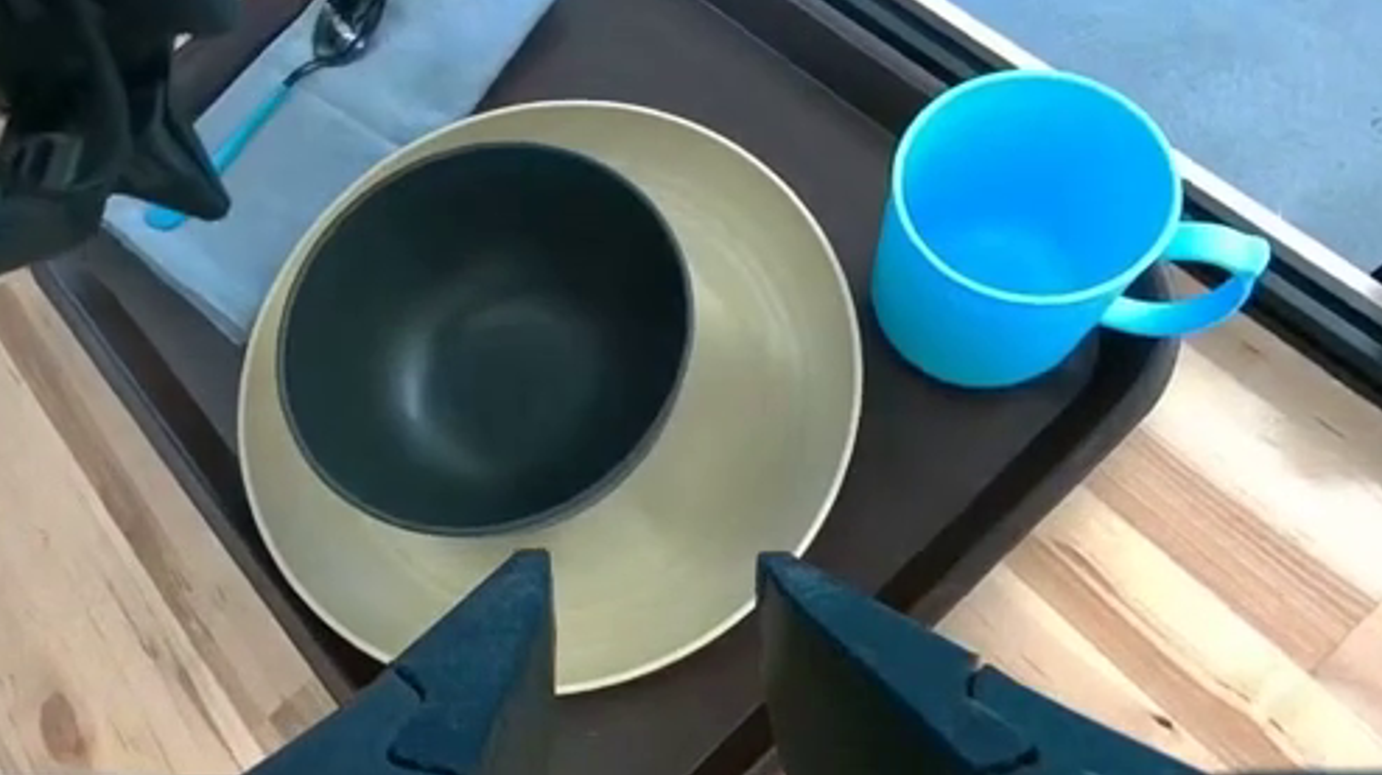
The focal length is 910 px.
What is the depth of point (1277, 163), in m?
1.260
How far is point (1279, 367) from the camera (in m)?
0.344
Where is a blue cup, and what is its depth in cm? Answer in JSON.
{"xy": [1028, 191], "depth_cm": 33.9}
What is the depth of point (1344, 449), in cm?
33.1
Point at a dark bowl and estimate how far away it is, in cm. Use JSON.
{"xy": [482, 345], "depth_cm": 37.6}
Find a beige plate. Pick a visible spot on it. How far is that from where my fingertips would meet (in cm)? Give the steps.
Where the fingertips would meet: at (673, 588), depth ≈ 10.9 cm
Beige plate: at (790, 345), depth ≈ 36.3 cm
Forward = object depth - fingertip depth = 36.3 - 10.9 = 25.4 cm
Right of the fingertips ≈ 7.1 cm
Down from the fingertips ≈ -5.4 cm
Distance = sqrt(forward^2 + right^2 + down^2) = sqrt(25.4^2 + 7.1^2 + (-5.4)^2) = 26.9 cm
